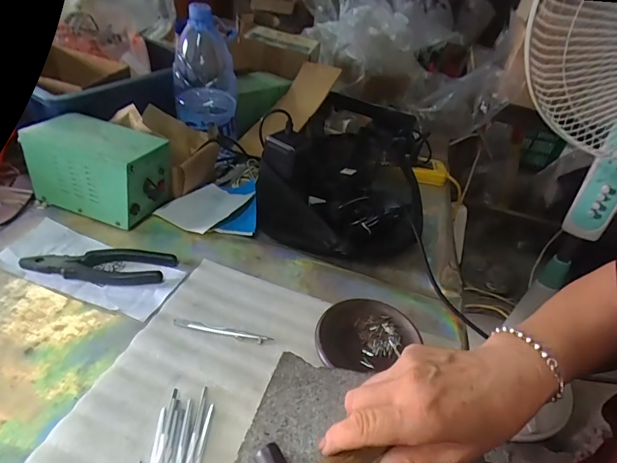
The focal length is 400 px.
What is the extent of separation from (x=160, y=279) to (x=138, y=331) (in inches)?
2.97

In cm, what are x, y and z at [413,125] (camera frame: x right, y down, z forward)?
(23.5, -23.9, 90.8)

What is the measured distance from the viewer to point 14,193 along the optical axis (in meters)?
0.581

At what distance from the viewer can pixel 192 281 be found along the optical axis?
48.3cm

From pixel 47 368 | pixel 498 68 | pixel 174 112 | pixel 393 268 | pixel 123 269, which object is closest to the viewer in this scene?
pixel 47 368

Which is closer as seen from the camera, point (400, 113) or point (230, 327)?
point (230, 327)

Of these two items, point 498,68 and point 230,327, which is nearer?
point 230,327

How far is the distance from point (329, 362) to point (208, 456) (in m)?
0.138

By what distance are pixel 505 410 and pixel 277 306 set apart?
0.269m

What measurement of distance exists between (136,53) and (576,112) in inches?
29.52

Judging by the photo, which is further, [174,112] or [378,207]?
[174,112]

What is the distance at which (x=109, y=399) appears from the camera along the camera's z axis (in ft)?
1.185

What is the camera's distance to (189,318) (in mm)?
444

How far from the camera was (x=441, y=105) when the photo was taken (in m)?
0.880

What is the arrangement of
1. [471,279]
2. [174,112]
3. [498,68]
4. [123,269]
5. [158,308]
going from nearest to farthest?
[158,308]
[123,269]
[174,112]
[498,68]
[471,279]

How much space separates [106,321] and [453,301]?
422 millimetres

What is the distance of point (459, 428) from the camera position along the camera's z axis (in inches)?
9.97

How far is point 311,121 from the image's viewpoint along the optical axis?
2.470 feet

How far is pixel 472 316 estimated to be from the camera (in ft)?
4.011

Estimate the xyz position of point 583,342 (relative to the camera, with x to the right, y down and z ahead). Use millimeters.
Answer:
(207, 83, 304)

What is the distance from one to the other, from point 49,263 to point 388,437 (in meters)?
0.427

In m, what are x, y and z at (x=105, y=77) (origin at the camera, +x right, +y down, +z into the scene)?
(-0.336, -0.256, 0.670)

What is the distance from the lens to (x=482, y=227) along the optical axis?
138.7cm
